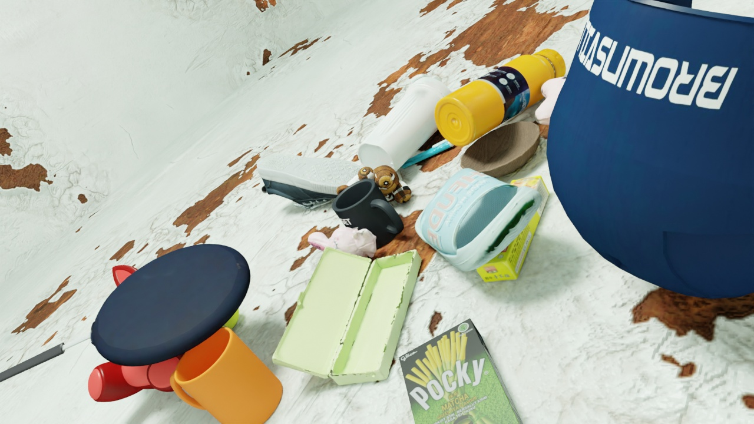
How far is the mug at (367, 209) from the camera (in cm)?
76.3
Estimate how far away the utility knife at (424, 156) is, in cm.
91.5
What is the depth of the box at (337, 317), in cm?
63.9
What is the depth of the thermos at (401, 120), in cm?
92.8
